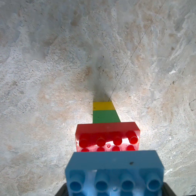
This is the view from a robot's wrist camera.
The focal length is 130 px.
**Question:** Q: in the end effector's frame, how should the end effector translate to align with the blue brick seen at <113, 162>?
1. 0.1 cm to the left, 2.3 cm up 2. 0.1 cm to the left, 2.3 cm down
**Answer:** 1

